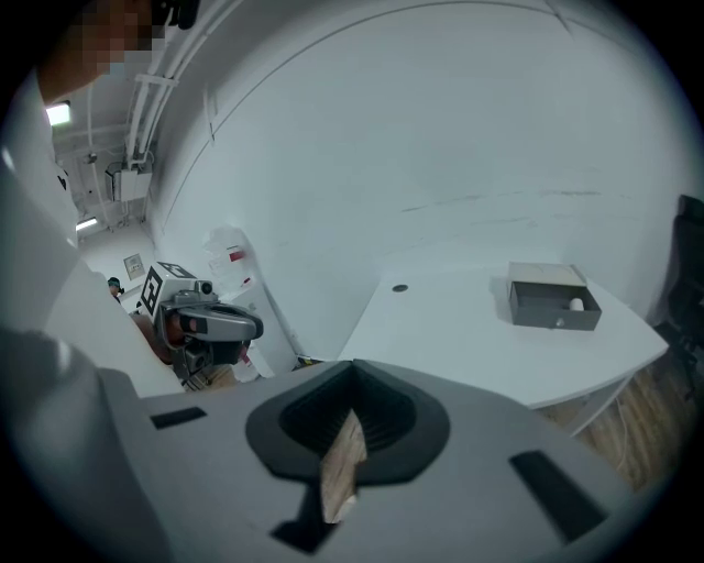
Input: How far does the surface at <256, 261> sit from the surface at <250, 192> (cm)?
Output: 39.8
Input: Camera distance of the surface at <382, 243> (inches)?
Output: 26.3
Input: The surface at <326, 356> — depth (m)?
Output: 1.041
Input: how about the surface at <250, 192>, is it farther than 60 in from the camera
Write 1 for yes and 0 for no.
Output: 0
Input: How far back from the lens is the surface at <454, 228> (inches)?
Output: 22.1
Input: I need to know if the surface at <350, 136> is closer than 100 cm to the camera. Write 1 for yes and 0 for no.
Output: 1
